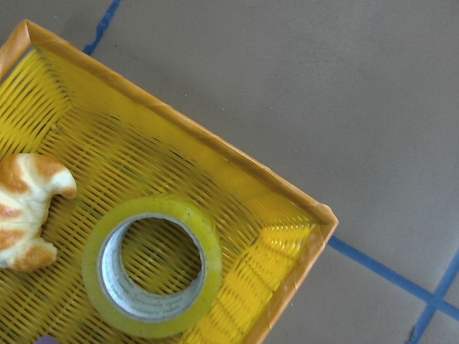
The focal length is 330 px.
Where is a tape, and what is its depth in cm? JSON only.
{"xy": [140, 313], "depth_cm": 26.5}
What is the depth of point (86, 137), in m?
0.309
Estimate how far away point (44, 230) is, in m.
0.305
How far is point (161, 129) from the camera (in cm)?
27.4
